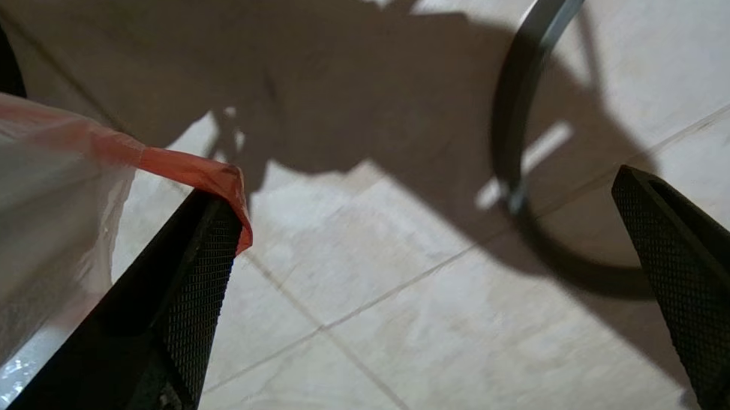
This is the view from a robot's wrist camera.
What distance separates the spot at pixel x=513, y=283 from the camera? Answer in cm.
Close to 33.1 cm.

If I'm looking through this camera, how far away is the spot at pixel x=465, y=76? Answer in cm.
Somewhere near 25.0 cm.

What's the depth of the spot at pixel x=419, y=204 in this frame? Answer in cm.
28.8 cm.

Where along the depth axis is the spot at pixel x=199, y=130, counting from the camera? Answer in cm.
Somewhere near 25.3 cm.

Say the depth of the spot at pixel x=590, y=65. Answer in cm.
25.2 cm or so.

In this picture, how far from the camera is the spot at pixel x=467, y=73? Answer in cm.
I'd estimate 24.9 cm.

Please tell me the depth of the spot at pixel x=535, y=292 as seen from the camera. Answer in cm.
The camera is 33.7 cm from the spot at pixel x=535, y=292.

